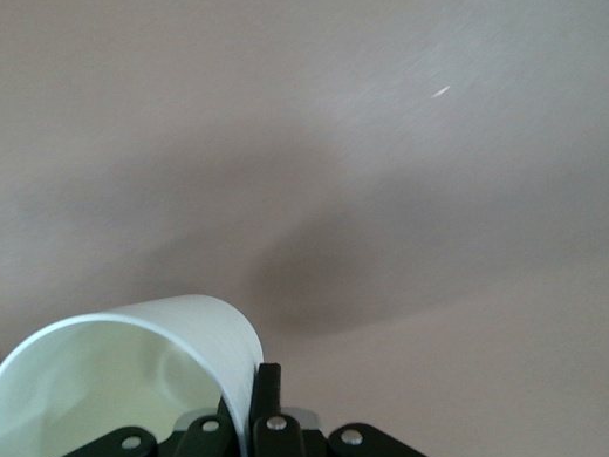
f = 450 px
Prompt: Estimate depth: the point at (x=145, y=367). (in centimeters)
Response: around 19.3 cm

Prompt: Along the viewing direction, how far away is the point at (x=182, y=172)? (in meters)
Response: around 0.239 m

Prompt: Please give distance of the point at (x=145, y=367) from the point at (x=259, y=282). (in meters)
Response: around 0.077 m

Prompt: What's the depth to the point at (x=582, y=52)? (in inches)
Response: around 8.7 in

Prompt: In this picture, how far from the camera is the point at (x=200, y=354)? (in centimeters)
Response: around 12.0 cm

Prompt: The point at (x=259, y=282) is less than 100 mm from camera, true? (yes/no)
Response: no

